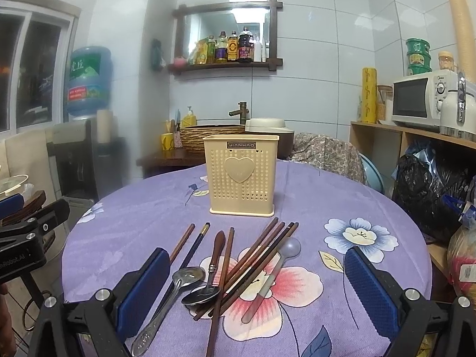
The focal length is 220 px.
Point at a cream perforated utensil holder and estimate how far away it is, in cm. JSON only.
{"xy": [239, 162], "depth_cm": 39.7}
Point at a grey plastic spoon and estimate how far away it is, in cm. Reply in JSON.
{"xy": [188, 275], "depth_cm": 25.5}
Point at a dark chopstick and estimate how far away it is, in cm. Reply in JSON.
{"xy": [214, 329], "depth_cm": 18.2}
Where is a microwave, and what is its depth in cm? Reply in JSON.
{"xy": [419, 95], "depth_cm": 70.8}
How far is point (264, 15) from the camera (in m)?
1.16
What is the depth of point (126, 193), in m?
0.53
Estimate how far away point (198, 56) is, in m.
1.19
